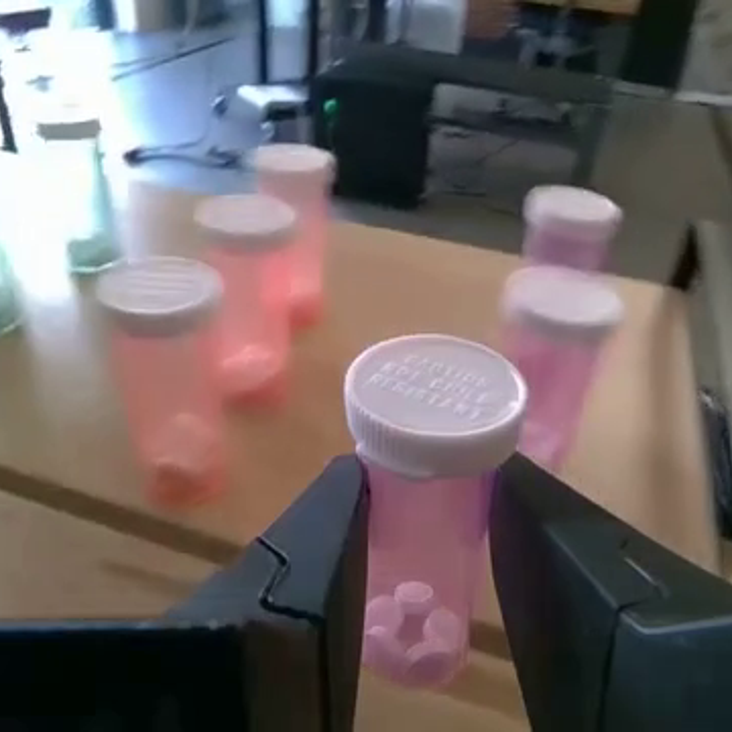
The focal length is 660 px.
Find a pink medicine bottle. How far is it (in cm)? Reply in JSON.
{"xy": [430, 507], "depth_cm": 9.4}
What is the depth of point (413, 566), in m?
0.101
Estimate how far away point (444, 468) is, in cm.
8.8
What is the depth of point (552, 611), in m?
0.075
